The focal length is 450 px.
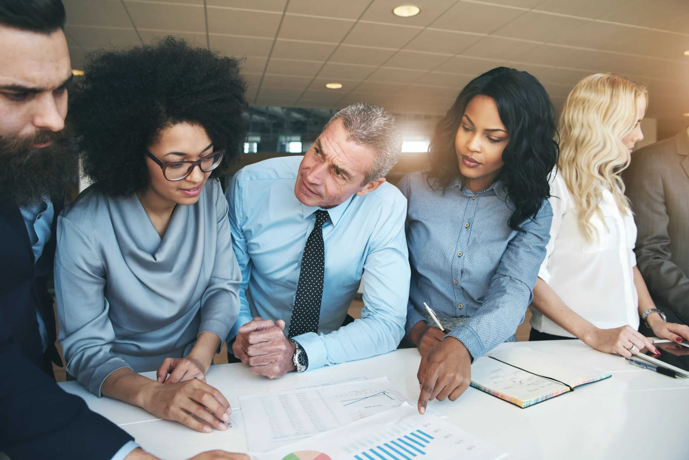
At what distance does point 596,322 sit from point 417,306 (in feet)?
2.55

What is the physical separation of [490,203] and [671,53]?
5.96 metres

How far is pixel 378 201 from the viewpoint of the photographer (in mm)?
1716

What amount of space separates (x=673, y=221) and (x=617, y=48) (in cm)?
433

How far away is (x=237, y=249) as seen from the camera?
1.75 meters

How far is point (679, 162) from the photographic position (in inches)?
92.3

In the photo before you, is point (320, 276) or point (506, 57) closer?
point (320, 276)

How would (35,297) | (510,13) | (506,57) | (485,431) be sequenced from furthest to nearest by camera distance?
(506,57) → (510,13) → (35,297) → (485,431)

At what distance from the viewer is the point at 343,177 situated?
5.17 feet

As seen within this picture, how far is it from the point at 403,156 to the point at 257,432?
253 inches

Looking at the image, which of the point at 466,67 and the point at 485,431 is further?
the point at 466,67

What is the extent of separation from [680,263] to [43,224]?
280 cm

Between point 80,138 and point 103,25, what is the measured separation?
4.34 metres

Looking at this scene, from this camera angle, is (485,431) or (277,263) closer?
(485,431)

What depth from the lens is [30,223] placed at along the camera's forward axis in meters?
1.26

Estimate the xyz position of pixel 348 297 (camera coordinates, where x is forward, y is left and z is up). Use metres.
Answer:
(1.76, -0.02, -0.26)

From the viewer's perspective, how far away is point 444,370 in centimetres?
111

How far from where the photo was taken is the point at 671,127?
33.2ft

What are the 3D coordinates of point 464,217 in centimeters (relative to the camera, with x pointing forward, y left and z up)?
(173, -46, 5)

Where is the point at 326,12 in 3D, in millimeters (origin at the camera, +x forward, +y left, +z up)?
(4574, 182, 2214)

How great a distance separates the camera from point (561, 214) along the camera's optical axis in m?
1.91

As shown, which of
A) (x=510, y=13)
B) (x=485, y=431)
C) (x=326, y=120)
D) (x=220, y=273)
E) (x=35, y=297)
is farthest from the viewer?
(x=326, y=120)

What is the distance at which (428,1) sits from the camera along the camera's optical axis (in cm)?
436
